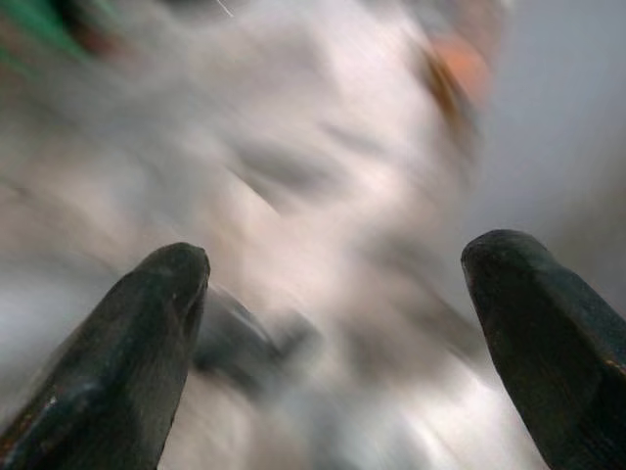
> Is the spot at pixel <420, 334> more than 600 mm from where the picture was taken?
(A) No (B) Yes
(B) Yes
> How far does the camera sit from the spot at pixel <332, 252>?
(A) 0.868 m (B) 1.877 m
(A) 0.868 m
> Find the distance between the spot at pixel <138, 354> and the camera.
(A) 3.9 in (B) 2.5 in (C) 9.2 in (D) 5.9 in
(B) 2.5 in
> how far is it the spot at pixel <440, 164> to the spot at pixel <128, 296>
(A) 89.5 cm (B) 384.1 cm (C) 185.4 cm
(A) 89.5 cm
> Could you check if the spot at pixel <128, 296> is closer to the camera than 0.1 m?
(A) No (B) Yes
(B) Yes
